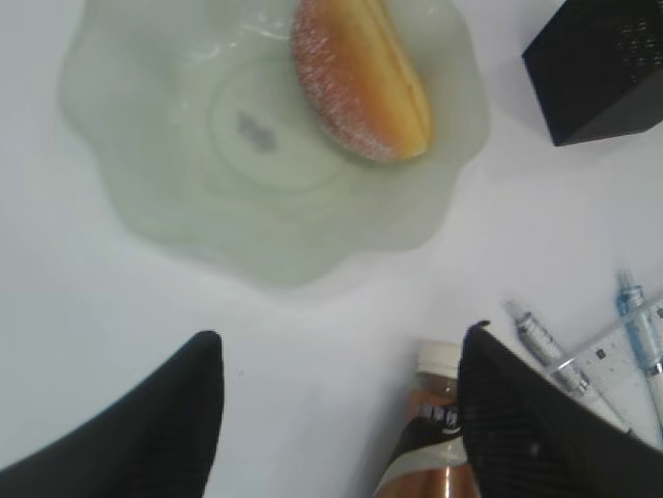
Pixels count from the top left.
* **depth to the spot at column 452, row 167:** 0.29 m
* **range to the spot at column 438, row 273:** 0.31 m
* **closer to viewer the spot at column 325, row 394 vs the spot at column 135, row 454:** The spot at column 135, row 454
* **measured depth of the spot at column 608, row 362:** 0.30 m
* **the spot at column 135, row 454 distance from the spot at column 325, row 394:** 0.22 m
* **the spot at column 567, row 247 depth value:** 0.32 m
